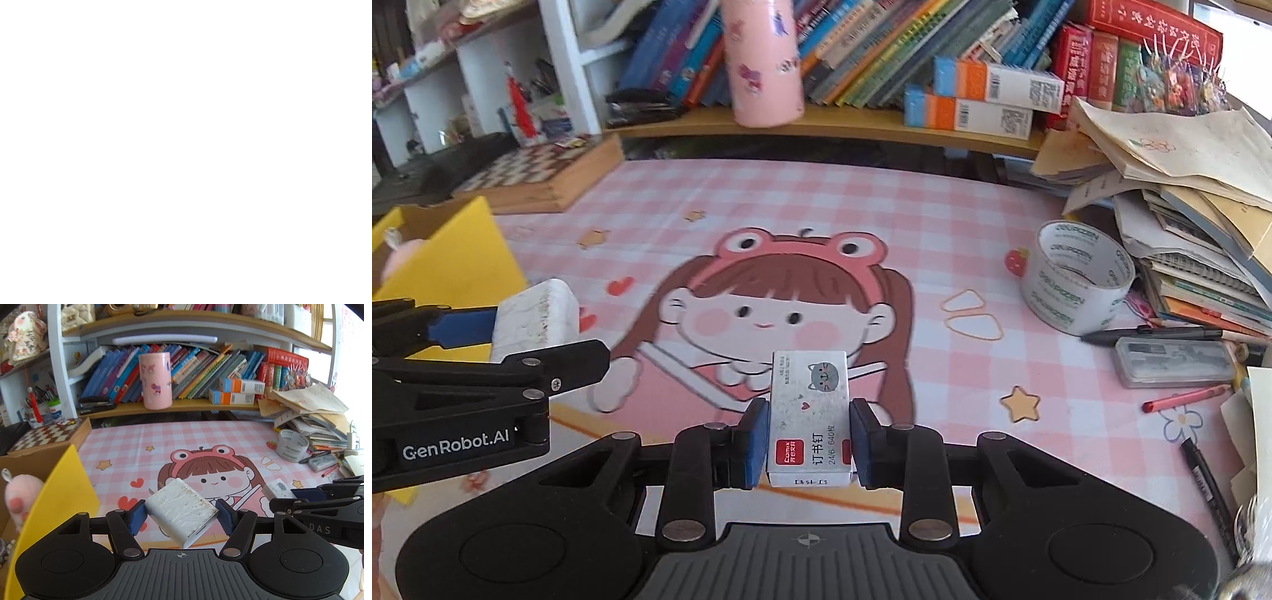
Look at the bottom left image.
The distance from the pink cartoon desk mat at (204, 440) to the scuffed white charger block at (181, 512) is 296 mm.
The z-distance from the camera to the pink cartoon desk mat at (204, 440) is 407 mm.
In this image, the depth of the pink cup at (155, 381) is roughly 423 mm.
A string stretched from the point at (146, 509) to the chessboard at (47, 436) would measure 429 mm.
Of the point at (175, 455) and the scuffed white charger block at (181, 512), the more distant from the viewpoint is the point at (175, 455).
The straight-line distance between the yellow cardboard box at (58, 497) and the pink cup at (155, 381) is 370 mm.
